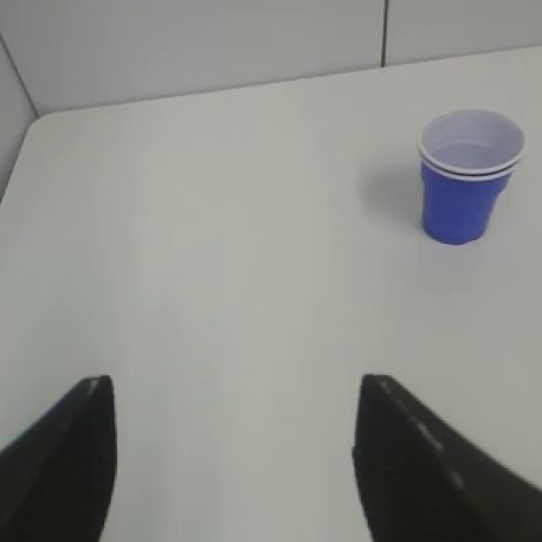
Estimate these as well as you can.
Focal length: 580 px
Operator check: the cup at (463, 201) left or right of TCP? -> In the photo, the cup at (463, 201) is found to the right of the gripper.
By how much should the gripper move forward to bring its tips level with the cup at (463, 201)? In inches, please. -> For the fingertips to be even with the cup at (463, 201), the arm must advance 12.5 inches.
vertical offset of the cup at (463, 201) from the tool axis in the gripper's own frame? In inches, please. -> The up/down offset of the cup at (463, 201) from the tool axis, in the gripper frame, is 1.5 inches down.
